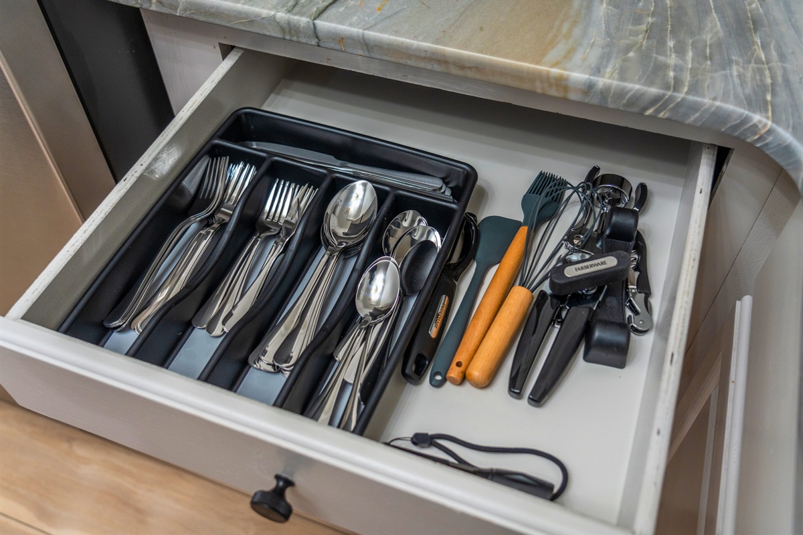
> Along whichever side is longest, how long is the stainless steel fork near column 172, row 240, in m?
0.184
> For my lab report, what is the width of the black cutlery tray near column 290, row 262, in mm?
280
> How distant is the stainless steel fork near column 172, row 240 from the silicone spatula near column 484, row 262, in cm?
26.7
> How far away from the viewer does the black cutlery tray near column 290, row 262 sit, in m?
0.724
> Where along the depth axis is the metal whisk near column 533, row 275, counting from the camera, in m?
0.754
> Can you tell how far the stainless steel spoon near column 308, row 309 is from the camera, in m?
0.722
